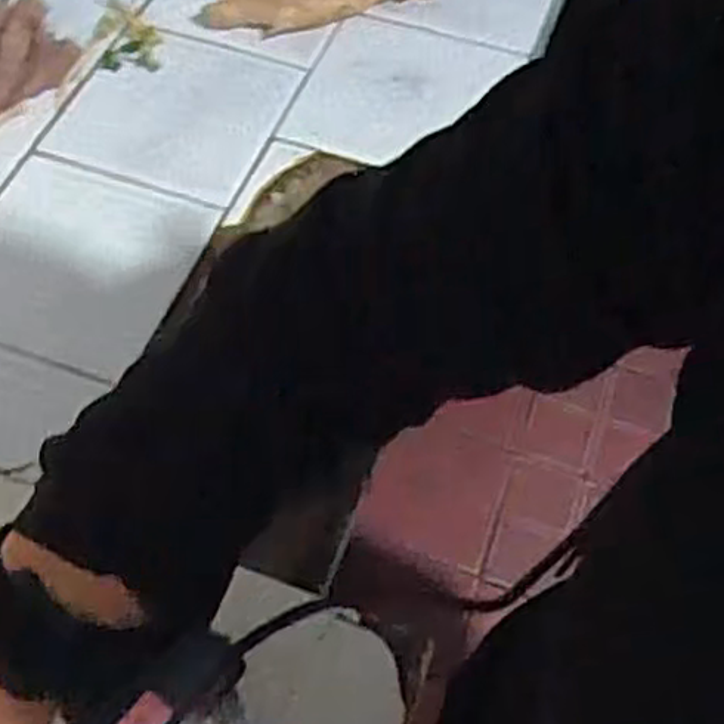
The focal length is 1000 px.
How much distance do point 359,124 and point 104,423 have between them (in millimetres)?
377

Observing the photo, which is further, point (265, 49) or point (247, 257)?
point (265, 49)

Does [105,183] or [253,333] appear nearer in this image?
[253,333]

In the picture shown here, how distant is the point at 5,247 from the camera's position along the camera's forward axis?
2.127ft

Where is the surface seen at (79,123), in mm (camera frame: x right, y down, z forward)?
(-201, -170, 700)

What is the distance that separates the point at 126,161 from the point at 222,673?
0.435 meters

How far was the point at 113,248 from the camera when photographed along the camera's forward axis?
659 mm

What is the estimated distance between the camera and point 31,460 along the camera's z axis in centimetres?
56.5

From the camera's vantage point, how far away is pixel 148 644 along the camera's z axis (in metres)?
0.351

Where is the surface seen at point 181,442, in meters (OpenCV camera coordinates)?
(-0.075, 0.033, 0.414)

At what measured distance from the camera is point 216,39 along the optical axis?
29.47 inches

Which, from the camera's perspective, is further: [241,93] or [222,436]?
[241,93]

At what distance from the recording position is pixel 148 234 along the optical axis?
668 millimetres

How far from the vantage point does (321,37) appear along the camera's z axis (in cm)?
74.7

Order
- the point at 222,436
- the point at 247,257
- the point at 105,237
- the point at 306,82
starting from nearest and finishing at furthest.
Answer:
the point at 247,257 < the point at 222,436 < the point at 105,237 < the point at 306,82

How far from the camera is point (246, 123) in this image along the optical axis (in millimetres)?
712

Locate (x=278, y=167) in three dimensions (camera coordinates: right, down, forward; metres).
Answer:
(-0.059, -0.136, 0.693)

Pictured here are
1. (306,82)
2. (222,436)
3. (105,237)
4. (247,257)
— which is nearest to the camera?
(247,257)

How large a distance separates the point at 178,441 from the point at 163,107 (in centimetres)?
38.3

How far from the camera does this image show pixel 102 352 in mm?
614

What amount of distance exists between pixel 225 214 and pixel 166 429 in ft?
0.935

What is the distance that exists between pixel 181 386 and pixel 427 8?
0.472 meters

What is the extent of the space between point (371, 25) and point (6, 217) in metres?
0.308
